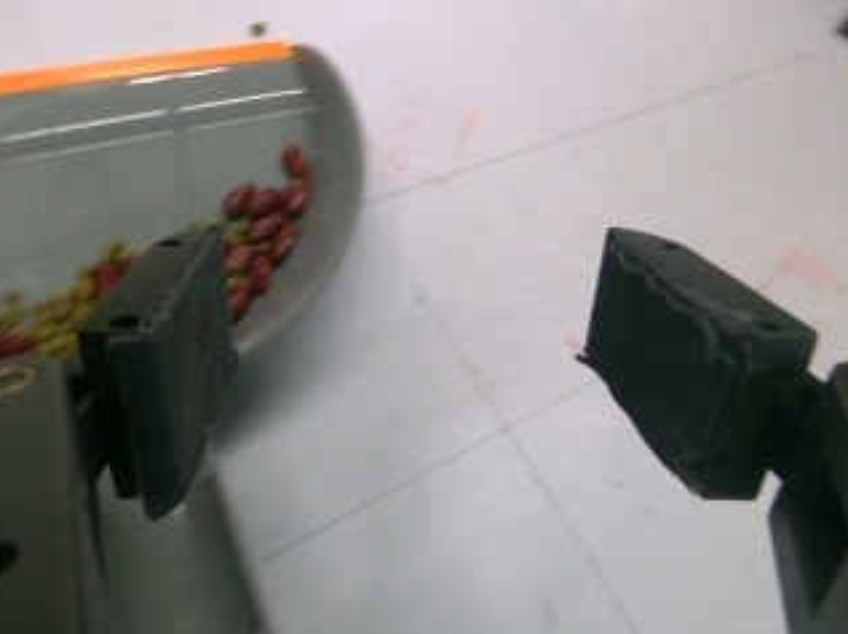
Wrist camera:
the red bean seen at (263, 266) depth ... 185 mm.
